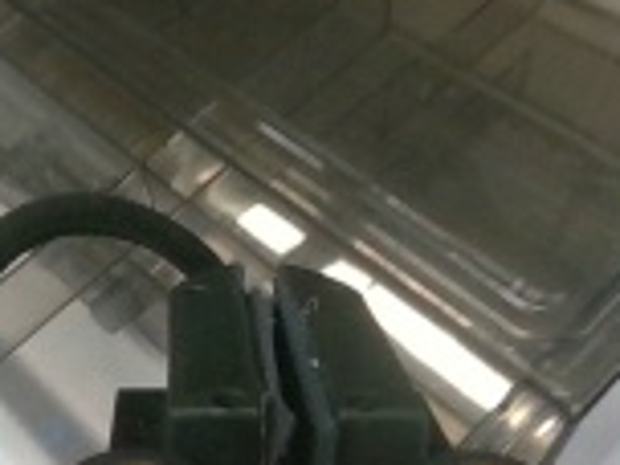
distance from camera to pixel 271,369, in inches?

3.7 inches.

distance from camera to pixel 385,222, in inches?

4.4 inches.

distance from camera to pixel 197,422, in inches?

3.1 inches.

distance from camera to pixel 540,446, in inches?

4.4 inches.

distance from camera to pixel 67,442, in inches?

8.5 inches.

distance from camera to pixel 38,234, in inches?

5.1 inches.

